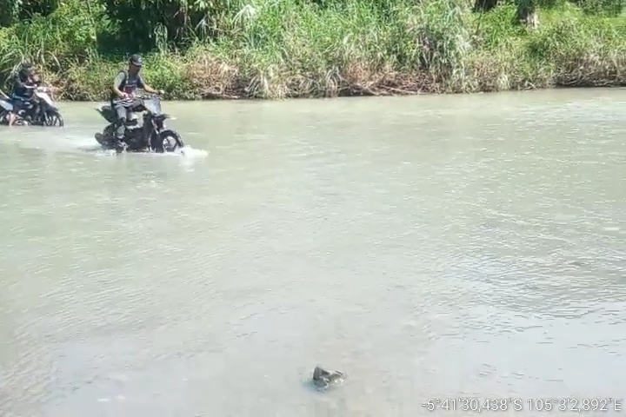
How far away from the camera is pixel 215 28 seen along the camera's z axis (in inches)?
785

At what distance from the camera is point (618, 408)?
4.23 metres

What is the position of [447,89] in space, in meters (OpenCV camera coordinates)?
(2.88, -2.54, 19.23)

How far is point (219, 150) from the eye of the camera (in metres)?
11.7

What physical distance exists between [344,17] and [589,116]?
24.5 feet

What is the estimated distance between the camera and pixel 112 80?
18.5 meters

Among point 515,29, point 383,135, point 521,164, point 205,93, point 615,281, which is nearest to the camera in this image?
point 615,281

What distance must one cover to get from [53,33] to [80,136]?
7.67 m

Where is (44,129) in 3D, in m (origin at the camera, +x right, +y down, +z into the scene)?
(-4.21, -1.25, 14.08)

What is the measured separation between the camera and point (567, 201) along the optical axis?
845cm

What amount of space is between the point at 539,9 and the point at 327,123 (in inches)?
516

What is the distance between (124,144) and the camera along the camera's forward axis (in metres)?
11.5

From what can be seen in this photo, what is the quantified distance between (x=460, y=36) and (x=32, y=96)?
9330mm

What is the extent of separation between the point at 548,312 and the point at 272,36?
14.7 meters

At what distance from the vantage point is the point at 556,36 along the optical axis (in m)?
20.4

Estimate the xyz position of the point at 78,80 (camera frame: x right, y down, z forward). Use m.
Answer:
(-4.89, -2.68, 18.75)

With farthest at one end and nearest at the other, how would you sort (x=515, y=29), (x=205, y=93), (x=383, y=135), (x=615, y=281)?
(x=515, y=29) → (x=205, y=93) → (x=383, y=135) → (x=615, y=281)

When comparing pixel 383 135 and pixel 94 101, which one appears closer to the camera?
pixel 383 135

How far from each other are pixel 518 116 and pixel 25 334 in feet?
37.1

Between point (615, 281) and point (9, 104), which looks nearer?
point (615, 281)

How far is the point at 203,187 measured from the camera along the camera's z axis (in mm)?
9289

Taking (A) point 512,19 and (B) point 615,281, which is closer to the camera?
(B) point 615,281

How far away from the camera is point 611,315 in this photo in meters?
5.43
